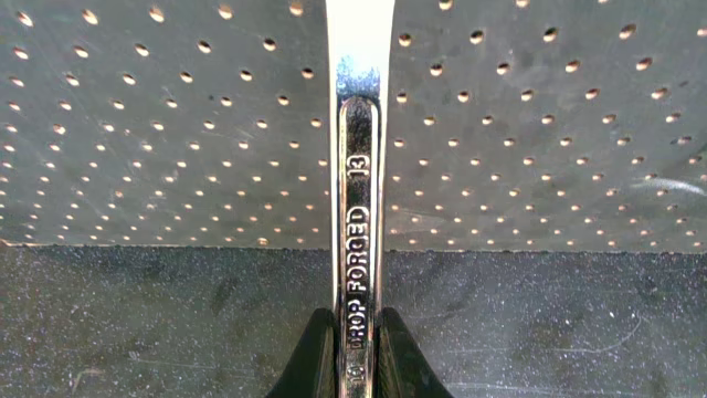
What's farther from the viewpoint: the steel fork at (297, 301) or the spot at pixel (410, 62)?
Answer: not in frame
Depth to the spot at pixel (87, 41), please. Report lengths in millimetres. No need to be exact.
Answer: 141 millimetres
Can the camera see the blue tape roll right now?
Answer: no
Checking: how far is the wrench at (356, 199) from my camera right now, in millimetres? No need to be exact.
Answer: 77 millimetres
